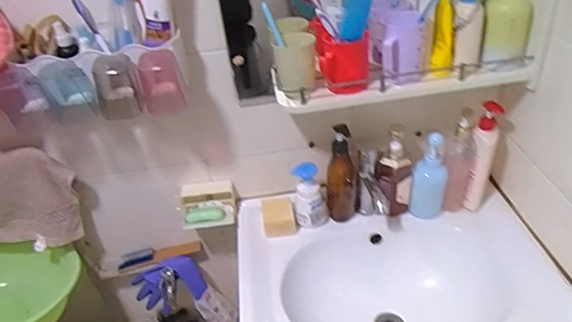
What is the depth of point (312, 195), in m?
0.987
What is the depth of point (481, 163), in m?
0.961
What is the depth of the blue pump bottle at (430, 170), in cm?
101.4
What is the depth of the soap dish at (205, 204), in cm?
105.8
